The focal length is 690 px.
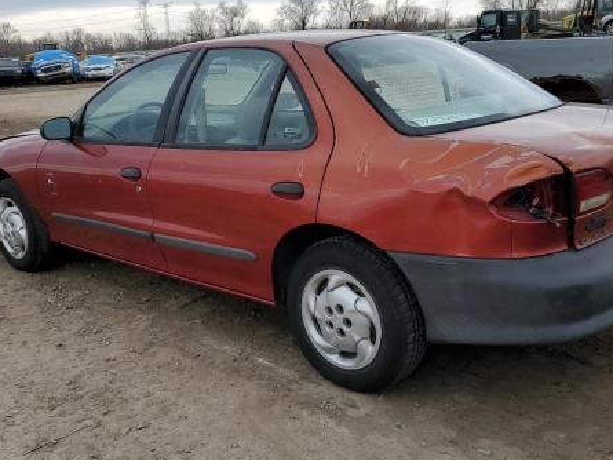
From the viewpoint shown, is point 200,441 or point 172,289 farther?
point 172,289

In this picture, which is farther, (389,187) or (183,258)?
(183,258)

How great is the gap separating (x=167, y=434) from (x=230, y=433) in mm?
263

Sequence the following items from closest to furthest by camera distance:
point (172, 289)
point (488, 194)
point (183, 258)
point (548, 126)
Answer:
point (488, 194) < point (548, 126) < point (183, 258) < point (172, 289)

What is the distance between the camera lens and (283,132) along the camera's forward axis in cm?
317

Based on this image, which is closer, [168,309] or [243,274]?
[243,274]

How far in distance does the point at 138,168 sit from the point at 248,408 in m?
1.47

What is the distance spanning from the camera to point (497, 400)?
303cm

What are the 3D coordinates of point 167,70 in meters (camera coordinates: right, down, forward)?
(-0.78, -0.89, 3.86)

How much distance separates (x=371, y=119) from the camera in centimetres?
286

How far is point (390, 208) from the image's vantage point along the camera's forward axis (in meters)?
2.70

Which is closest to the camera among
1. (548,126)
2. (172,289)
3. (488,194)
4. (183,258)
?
(488,194)

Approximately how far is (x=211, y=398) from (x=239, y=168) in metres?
1.06

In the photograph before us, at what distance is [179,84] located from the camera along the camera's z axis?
3.72 metres

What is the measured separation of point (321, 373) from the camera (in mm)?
3229

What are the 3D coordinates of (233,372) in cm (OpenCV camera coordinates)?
(-35, 69, 339)

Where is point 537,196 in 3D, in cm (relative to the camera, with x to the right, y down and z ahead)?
(84, -12, 249)

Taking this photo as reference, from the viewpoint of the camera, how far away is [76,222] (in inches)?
171

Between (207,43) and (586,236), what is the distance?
2.23 meters

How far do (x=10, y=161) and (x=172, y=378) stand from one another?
2291mm

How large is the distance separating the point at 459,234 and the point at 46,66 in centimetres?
3521

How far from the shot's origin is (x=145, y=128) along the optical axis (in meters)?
3.85

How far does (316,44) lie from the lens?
10.5ft
